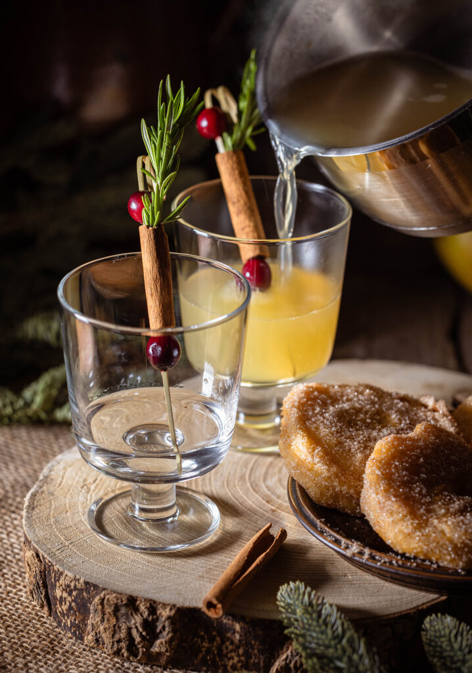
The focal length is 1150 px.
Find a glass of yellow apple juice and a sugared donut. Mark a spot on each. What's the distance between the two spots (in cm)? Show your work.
Glass of yellow apple juice: at (274, 307), depth ≈ 57.1 cm
Sugared donut: at (344, 436), depth ≈ 50.6 cm
Gap across the image ≈ 6.5 cm
Depth gap = 57.1 − 50.6 = 6.5 cm
Total distance = √(gap across the image² + depth gap²) = √(6.5² + 6.5²) = 9.2 cm
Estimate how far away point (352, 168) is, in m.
0.534
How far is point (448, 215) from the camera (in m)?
0.545
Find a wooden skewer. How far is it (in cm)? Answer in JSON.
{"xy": [158, 290], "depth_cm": 48.6}
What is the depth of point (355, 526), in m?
0.489
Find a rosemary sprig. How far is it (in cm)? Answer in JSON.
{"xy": [166, 150], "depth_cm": 48.5}
